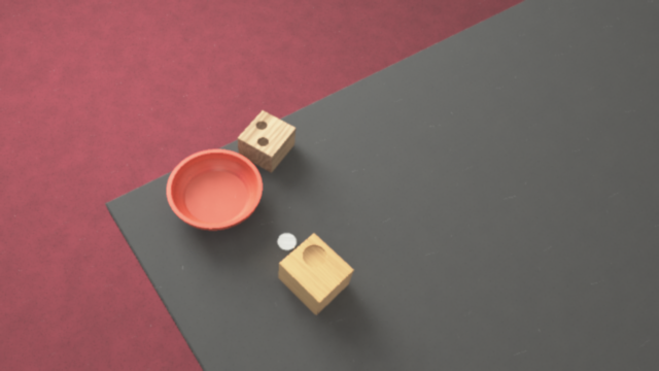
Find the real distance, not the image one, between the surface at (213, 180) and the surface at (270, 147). 8.9 cm
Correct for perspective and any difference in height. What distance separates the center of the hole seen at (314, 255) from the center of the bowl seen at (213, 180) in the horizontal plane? 16.2 cm
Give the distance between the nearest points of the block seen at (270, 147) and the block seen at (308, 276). 12.9 cm
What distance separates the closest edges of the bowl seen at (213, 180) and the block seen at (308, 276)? 7.9 cm
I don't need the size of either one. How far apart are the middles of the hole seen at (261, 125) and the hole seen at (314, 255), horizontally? 21.4 cm
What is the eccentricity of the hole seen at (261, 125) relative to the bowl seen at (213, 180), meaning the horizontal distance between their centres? 11.5 cm
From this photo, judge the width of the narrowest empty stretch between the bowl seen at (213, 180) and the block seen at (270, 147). 1.7 cm
